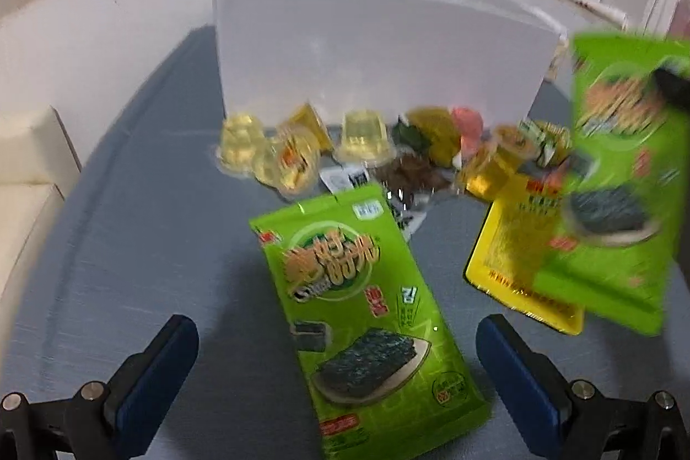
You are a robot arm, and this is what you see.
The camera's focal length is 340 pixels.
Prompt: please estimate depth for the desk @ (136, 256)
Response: Estimated at 180 millimeters.

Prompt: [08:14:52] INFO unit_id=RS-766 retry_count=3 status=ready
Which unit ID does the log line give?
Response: RS-766

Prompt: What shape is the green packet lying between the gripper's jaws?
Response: Roughly rectangular

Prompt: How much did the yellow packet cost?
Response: I can't tell its price from the photo.

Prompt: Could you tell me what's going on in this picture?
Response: A gripper's dark jaws reach over a grey-blue table with green snack packets, a yellow packet and a row of small treats in front of a white box-like object.

